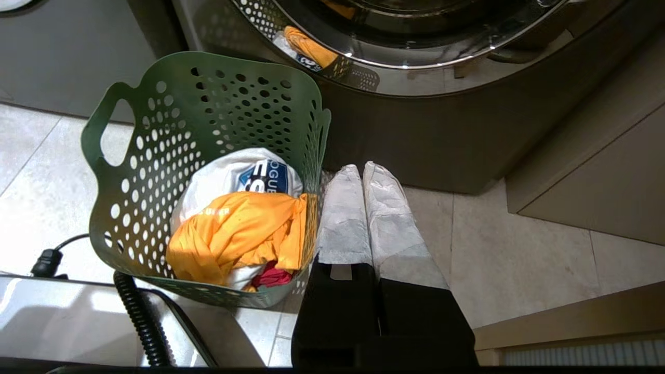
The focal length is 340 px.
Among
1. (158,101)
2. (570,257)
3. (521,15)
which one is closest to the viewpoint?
(521,15)

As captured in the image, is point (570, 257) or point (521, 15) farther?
point (570, 257)

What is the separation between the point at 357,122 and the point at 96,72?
0.543 metres

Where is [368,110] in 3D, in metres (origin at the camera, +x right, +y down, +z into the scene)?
(0.057, -0.139, 0.606)

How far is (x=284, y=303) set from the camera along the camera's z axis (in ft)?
2.183

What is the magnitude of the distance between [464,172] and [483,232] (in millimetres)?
169

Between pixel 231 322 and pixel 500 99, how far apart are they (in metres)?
0.621

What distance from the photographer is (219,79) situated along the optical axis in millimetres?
589

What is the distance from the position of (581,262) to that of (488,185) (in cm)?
28.9

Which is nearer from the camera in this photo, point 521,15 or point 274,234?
point 521,15

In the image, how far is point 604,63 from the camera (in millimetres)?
460

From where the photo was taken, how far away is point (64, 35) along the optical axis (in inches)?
23.69

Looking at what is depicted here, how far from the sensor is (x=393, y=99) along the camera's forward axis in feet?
1.861

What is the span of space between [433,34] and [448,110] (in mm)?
146

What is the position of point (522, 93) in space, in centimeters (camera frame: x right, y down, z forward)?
(28.7, -14.6, 51.8)

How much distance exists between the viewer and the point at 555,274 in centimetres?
77.2

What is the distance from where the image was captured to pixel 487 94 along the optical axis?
1.728ft

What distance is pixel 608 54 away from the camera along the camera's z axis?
0.447 m

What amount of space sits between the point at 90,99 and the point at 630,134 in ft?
3.477

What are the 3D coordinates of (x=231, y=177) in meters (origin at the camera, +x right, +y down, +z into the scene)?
(-0.209, -0.021, 0.673)

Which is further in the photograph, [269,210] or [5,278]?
[269,210]

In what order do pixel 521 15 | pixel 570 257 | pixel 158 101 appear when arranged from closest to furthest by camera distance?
pixel 521 15, pixel 158 101, pixel 570 257

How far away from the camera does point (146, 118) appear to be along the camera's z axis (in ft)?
1.803
